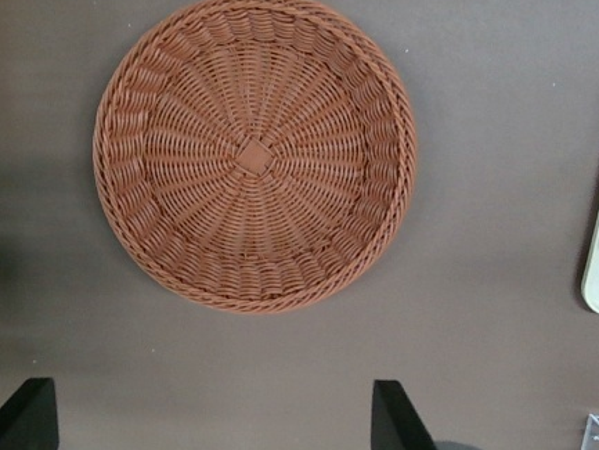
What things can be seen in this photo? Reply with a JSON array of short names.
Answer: ["woven basket", "grey surface", "two dark gripper fingers", "white object at the right edge", "clear or silvery object at the lower right corner"]
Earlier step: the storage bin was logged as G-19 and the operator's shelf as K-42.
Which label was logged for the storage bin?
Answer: It was G-19.
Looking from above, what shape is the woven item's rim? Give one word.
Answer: Round
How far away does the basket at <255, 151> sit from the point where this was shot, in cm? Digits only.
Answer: 52.0
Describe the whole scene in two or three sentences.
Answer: The camera looks down at a plain grey surface with an empty reddish-brown woven container near the top. Two dark gripper fingers reach in from the bottom edge. Parts of a white object and a clear or silvery one show at the right side.
